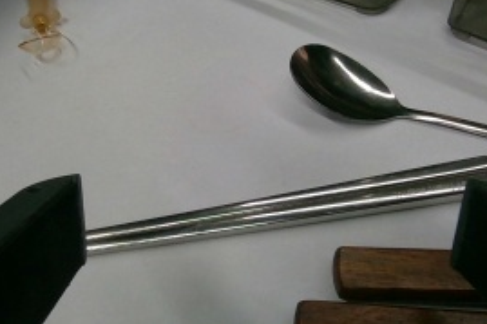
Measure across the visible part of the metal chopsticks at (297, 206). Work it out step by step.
Actual size ≈ 1.2 cm
Opposite edges: (295, 192), (300, 223)
Size in pixels = √((300 − 295)² + (223 − 192)²) = 31 px
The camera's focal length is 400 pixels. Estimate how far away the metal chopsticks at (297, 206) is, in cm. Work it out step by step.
Distance = focal length × actual size / size in pixels = 400 × 1.2 / 31 = 15.5 cm
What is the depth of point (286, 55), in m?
0.205
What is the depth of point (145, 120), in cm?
19.5
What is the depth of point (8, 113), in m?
0.223
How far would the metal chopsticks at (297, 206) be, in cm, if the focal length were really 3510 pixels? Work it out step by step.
Distance = focal length × actual size / size in pixels = 3510 × 1.2 / 31 = 135.9 cm
